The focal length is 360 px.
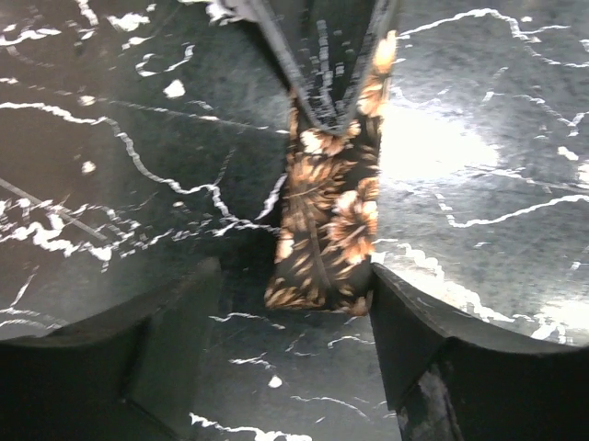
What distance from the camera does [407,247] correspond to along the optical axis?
0.157 metres

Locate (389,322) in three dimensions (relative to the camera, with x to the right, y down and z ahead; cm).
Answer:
(3.0, 3.2, 11.5)

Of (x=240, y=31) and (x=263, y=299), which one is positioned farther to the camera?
(x=263, y=299)

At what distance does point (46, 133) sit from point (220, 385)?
134mm

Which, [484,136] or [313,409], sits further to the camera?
[313,409]

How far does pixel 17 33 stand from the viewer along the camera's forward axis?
13.9 cm

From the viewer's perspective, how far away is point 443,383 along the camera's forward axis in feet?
0.253

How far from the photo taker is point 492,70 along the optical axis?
0.473 feet

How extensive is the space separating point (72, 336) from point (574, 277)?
0.194 m

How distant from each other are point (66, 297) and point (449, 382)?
0.522 ft

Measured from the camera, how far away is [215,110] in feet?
0.476

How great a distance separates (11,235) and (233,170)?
0.101m

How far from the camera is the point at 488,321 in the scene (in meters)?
0.164

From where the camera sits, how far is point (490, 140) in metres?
0.149

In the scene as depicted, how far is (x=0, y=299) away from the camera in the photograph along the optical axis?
15.9 centimetres

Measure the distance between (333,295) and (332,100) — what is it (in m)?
0.070

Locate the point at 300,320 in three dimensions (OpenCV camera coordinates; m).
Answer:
(0.002, 0.044, 0.163)

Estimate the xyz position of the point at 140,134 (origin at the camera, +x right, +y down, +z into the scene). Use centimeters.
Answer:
(-6.4, -3.7, 14.6)

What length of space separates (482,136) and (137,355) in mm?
149

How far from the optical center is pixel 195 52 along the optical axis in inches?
5.55

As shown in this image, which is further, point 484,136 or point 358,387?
point 358,387
